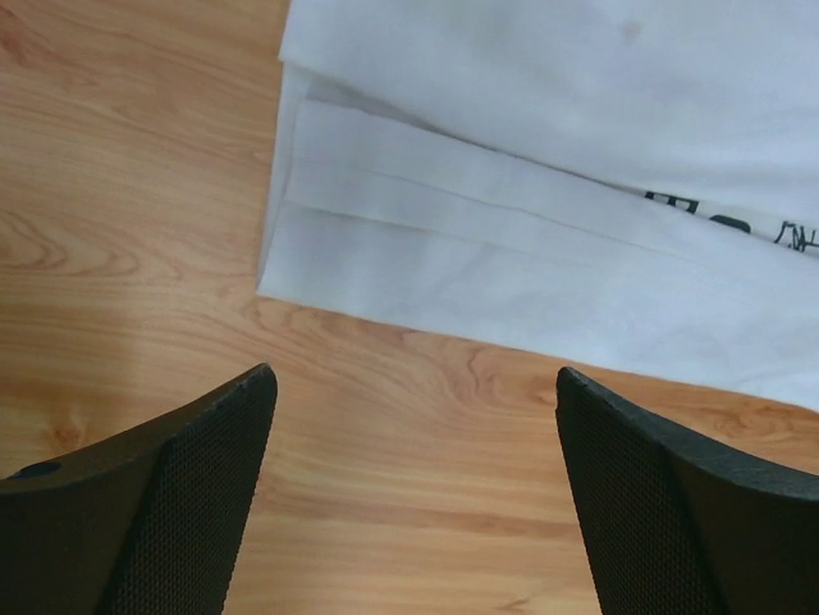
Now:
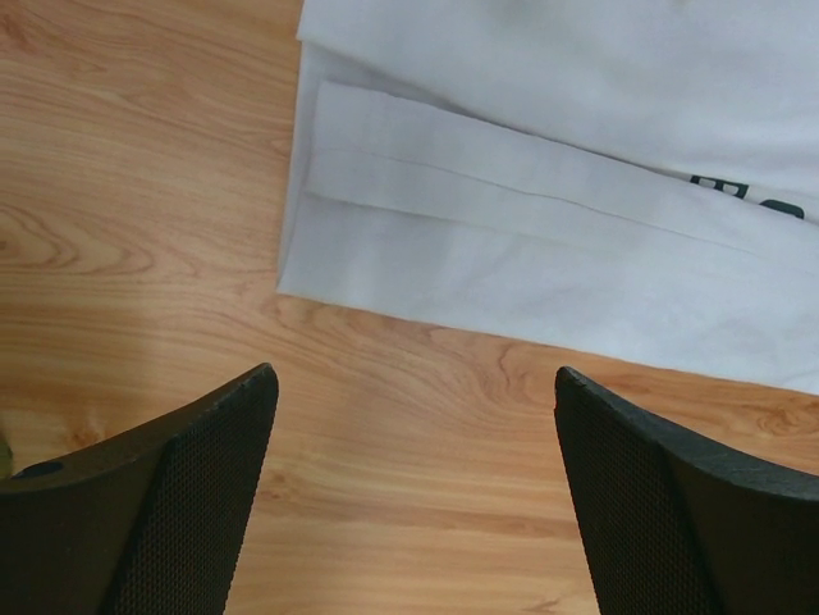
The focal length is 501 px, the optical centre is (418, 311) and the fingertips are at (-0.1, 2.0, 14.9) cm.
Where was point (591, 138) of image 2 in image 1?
[555, 156]
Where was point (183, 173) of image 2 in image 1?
[169, 181]
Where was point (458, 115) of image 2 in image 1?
[429, 133]
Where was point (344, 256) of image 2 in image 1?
[322, 262]
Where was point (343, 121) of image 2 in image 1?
[321, 136]
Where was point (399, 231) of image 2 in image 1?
[375, 238]
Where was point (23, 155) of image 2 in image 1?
[17, 162]
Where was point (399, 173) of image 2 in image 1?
[374, 185]
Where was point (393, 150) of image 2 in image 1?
[369, 163]
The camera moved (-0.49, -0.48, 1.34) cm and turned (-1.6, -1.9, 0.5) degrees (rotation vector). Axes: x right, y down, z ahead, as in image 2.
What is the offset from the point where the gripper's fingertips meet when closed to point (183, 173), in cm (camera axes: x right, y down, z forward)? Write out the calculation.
Match in image 1: (169, 181)
Lens distortion: small
Without the rotation = (169, 181) rotated by (1.6, 1.9, -0.5) degrees = (186, 170)
Disparity in x = 186 − 183 = 3 px, too small to triangulate
Depth ≈ 20.0 cm
Right of the camera = (x − centre x) × depth / focal length = (183 − 418) × 20.0 / 501 = -9.4 cm
Down from the camera = (y − centre y) × depth / focal length = (173 − 311) × 20.0 / 501 = -5.5 cm
Offset = (right, down, depth) − fingertips = (-9.4, -5.5, 20.0) − (-0.1, 2.0, 14.9) = (-9.3, -7.5, 5.1) cm
If I closed now, would that point be between the fingertips? no
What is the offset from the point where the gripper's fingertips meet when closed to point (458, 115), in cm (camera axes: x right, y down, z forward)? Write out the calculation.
Match in image 1: (429, 133)
Lens distortion: small
Without the rotation = (429, 133) rotated by (1.6, 1.9, -0.5) degrees = (444, 117)
Disparity in x = 444 − 458 = -14 px
Pixels from centre = 444 − 418 = 26 px
Depth = (focal length × move right − pixels from centre × move ahead) / disparity = (501 × (-0.49) − 26 × 1.34) / (-14) = (-245.49 − 34.84) / (-14) = -280.33 / (-14) = 20.0 cm
Right of the camera = (x − centre x) × depth / focal length = (458 − 418) × 20.0 / 501 = 1.6 cm
Down from the camera = (y − centre y) × depth / focal length = (115 − 311) × 20.0 / 501 = -7.8 cm
Offset = (right, down, depth) − fingertips = (1.6, -7.8, 20.0) − (-0.1, 2.0, 14.9) = (1.7, -9.8, 5.1) cm
If I closed now, would that point be between the fingertips? no
